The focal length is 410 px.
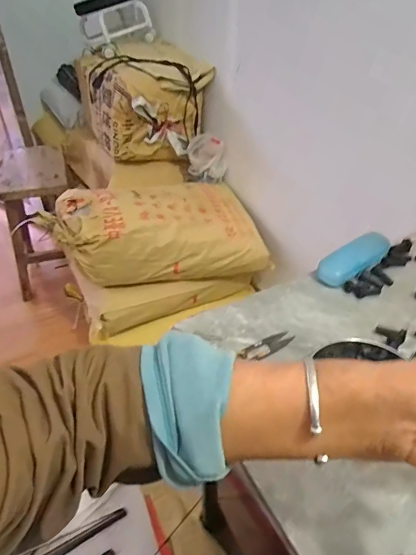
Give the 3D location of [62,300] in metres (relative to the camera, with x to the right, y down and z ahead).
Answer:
(-0.604, 0.095, 1.698)

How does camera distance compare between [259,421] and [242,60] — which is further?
[242,60]

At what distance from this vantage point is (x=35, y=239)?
2.20m

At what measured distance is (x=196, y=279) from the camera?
4.438ft

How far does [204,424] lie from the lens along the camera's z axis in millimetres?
232

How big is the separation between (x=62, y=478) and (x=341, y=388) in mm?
166

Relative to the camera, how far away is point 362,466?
42.0cm

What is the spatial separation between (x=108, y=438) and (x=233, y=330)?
13.27 inches

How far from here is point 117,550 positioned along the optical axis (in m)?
1.05

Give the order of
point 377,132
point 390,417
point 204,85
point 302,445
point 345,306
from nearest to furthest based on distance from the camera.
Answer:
point 390,417
point 302,445
point 345,306
point 377,132
point 204,85

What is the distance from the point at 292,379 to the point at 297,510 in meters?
0.23

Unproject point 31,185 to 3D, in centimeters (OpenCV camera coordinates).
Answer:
(-68.9, -35.8, 159.5)

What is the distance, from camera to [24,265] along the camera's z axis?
6.117 feet

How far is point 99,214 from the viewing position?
46.50 inches

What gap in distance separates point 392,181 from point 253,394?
0.82m

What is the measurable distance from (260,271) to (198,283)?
0.698ft

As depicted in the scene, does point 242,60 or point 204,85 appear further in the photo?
point 204,85

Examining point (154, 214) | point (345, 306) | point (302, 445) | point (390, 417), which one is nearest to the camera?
point (390, 417)

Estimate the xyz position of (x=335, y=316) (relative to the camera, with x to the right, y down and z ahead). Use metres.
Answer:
(0.186, 0.057, 0.597)

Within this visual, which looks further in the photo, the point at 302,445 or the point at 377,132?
the point at 377,132

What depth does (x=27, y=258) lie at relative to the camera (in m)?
1.82

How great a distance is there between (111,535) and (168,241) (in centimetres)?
82.0

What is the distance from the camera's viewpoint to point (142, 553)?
1036mm
